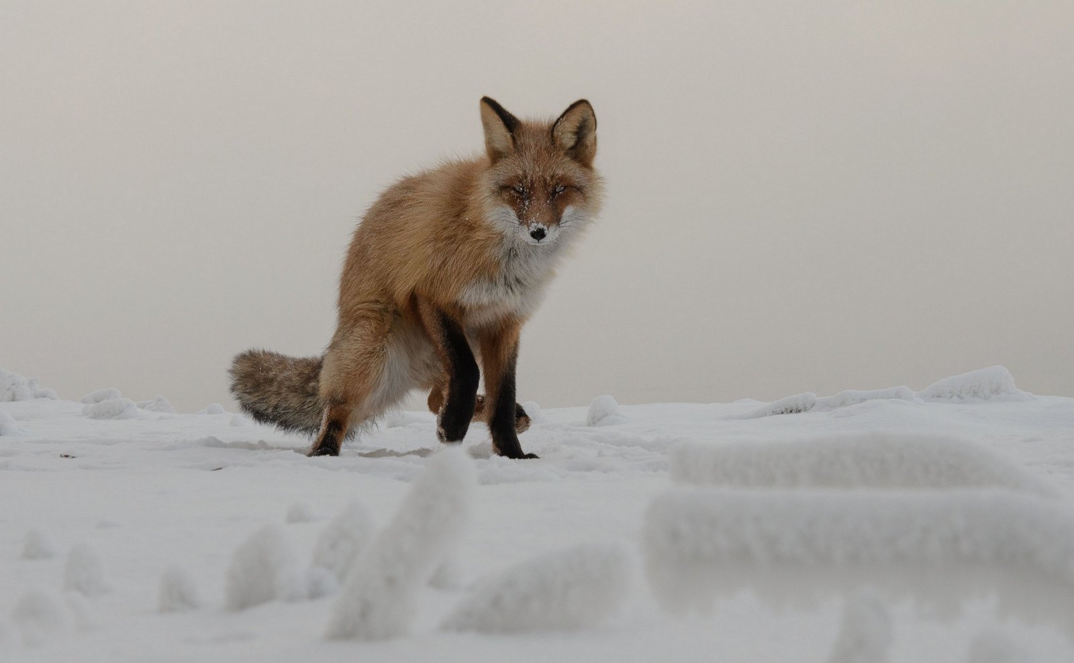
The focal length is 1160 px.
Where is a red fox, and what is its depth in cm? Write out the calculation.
Position in the image: (440, 290)
Opposite edges: (311, 454), (595, 116)
Apparent size = √((595 - 311)² + (454 - 116)²) = 441 px
True size ≈ 69.0 cm
Depth = focal length × true size / apparent size = 1160 × 69.0 / 441 = 181.5 cm
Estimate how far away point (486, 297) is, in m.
1.764
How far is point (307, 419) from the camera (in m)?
1.985
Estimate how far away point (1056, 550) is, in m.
0.755
